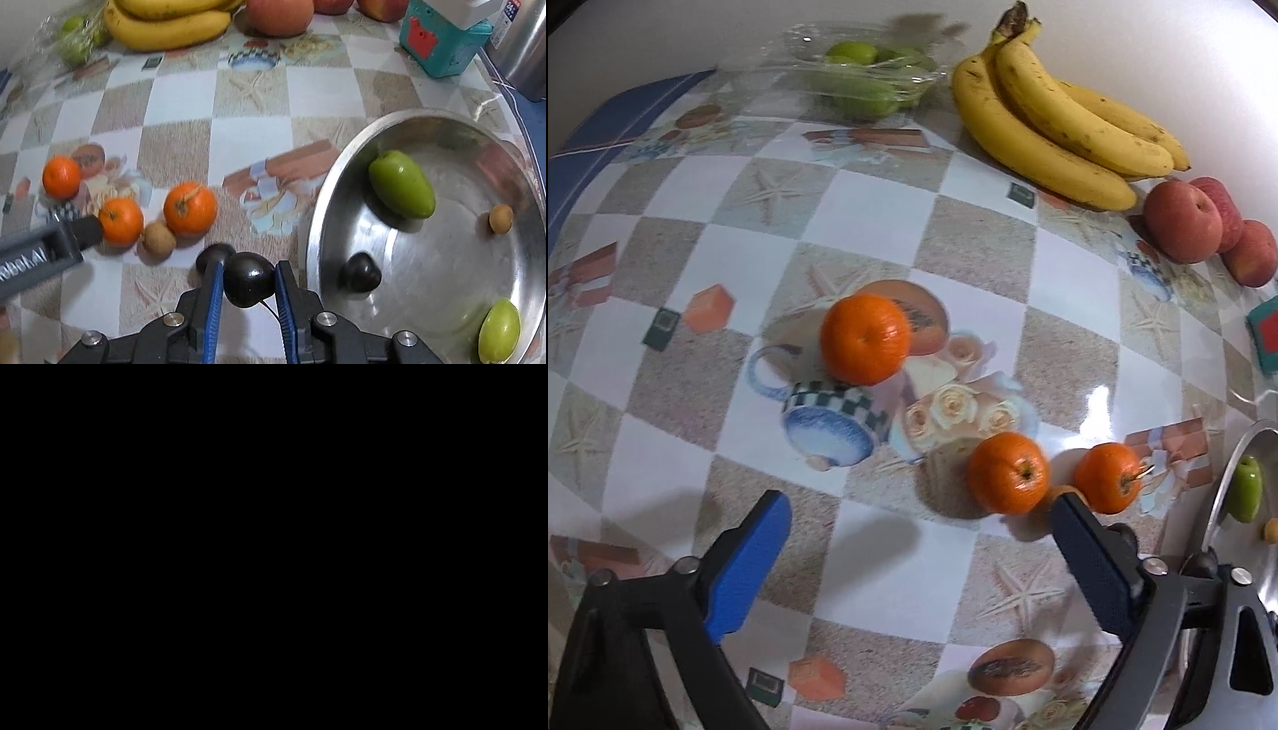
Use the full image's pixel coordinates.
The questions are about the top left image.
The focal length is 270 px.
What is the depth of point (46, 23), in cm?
30.1
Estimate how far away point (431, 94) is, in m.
0.212
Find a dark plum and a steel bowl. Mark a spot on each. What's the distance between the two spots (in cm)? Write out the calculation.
Dark plum: pixel (249, 280), depth ≈ 11.8 cm
Steel bowl: pixel (335, 197), depth ≈ 16.2 cm
Gap in the image plane ≈ 6.6 cm
Depth gap = 16.2 - 11.8 = 4.4 cm
Straight-line distance = √(gap in the image plane² + depth gap²) = √(6.6² + 4.4²) = 7.9 cm
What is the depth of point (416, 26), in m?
0.195
